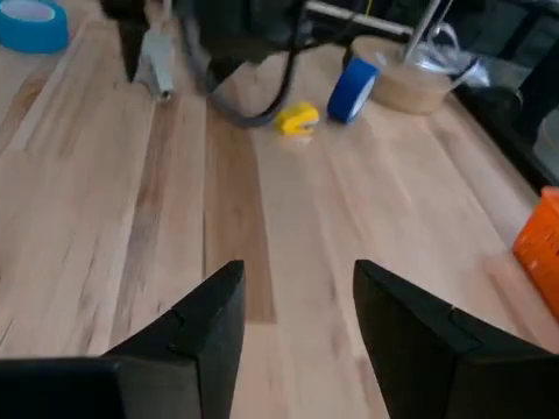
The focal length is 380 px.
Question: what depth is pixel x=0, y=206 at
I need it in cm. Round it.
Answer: It's roughly 21 cm from the lens.

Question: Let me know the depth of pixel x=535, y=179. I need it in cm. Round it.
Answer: Close to 43 cm.

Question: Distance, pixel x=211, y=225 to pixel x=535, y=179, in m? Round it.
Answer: approx 0.38 m

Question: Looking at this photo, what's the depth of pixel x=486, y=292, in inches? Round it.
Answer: Maybe 11 in.

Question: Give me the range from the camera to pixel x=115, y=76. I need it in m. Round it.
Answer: Somewhere near 0.34 m.

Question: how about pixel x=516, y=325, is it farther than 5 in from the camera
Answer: yep

